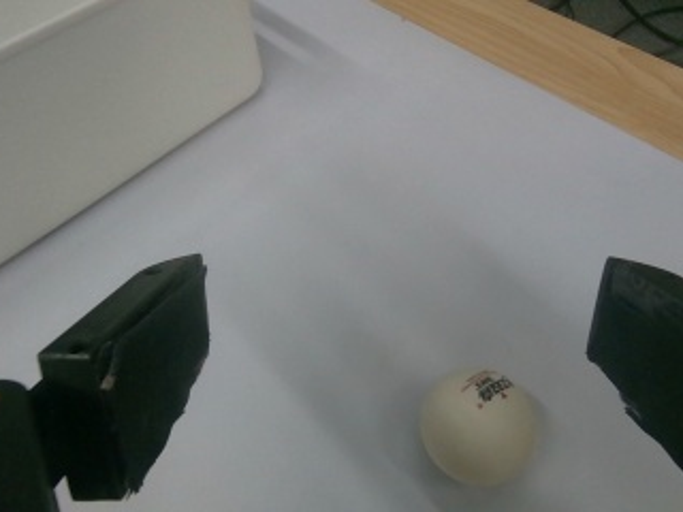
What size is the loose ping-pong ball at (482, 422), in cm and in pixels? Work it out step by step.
Physical size ≈ 3.9 cm
Opposite edges: (444, 473), (512, 382)
Size in pixels = sqrt((512 - 444)^2 + (473 - 382)^2) = 114 px
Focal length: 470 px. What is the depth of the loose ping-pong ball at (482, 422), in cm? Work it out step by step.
Depth = focal length * physical size / size in pixels = 470 * 3.9 / 114 = 16.1 cm
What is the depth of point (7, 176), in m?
0.206
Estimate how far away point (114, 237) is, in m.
0.244
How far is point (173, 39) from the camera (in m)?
0.220
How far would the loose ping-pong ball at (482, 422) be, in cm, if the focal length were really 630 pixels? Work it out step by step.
Depth = focal length * physical size / size in pixels = 630 * 3.9 / 114 = 21.6 cm
